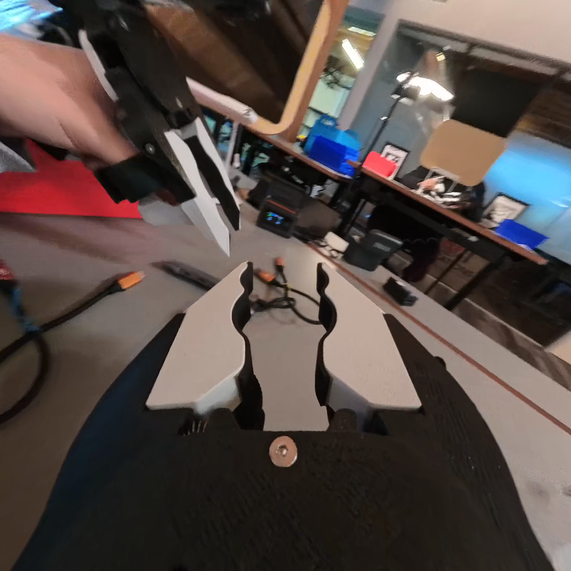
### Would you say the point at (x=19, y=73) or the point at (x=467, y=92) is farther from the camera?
the point at (x=467, y=92)

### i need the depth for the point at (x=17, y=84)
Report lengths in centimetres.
12.9 centimetres

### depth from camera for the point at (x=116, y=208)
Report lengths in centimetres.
29.5 centimetres

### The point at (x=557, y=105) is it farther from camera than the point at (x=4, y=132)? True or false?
true

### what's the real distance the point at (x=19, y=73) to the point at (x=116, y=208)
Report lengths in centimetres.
18.0 centimetres

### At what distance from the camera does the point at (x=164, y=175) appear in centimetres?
15.8 centimetres

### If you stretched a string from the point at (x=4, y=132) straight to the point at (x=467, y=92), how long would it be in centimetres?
166.0 centimetres

